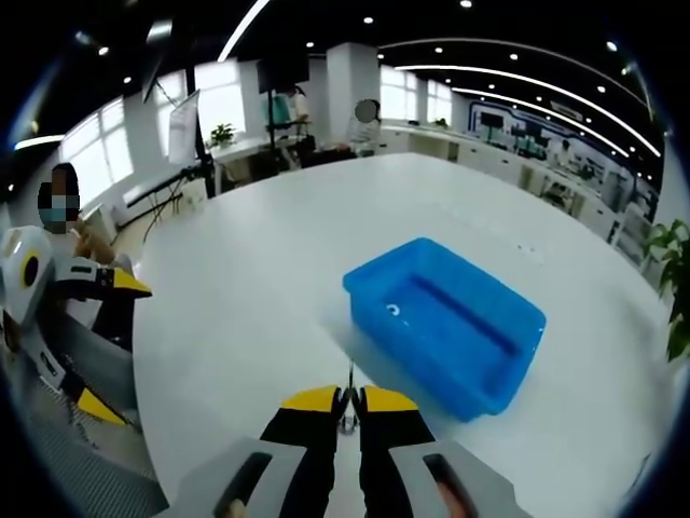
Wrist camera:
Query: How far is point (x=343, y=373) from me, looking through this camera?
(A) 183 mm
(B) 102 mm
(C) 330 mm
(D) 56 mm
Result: A
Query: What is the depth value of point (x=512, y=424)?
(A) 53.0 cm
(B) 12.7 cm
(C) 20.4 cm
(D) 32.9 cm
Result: B
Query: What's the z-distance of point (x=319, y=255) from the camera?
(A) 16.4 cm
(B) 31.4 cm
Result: B
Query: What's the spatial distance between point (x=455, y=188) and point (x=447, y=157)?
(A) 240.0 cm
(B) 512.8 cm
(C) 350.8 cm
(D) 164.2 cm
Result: C
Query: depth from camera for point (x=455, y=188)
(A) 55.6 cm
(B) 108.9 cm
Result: A
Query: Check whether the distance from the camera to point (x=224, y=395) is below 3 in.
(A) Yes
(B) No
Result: B
